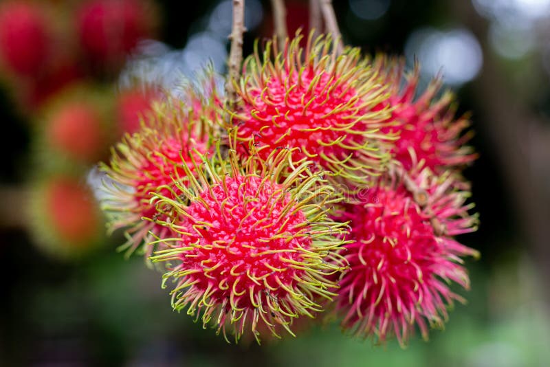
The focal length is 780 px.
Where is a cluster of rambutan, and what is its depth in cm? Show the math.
Pixel: (300, 196)
Endpoints: (105, 188), (465, 199)
Size in the image = √((465 - 105)² + (199 - 188)²) = 360 px
True size ≈ 12.0 cm
Distance from the camera = focal length × true size / size in the image = 780 × 12.0 / 360 = 26.0 cm
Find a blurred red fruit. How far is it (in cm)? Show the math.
Pixel: (71, 211)
Endpoints: (56, 178), (86, 242)
Size in the image = √((86 - 56)² + (242 - 178)²) = 71 px
True size ≈ 4.2 cm
Distance from the camera = focal length × true size / size in the image = 780 × 4.2 / 71 = 46.1 cm
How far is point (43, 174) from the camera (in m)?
0.476
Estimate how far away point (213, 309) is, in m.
0.244
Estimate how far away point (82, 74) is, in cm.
47.9
